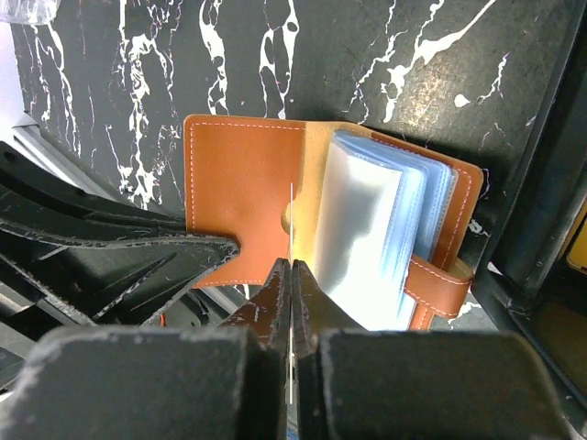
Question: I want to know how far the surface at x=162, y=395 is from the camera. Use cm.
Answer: About 3.1 centimeters

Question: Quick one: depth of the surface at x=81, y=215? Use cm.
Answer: About 16.8 centimeters

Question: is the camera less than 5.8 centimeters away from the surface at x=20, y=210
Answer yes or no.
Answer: No

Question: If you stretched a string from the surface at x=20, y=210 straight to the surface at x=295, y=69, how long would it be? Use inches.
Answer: About 5.8 inches

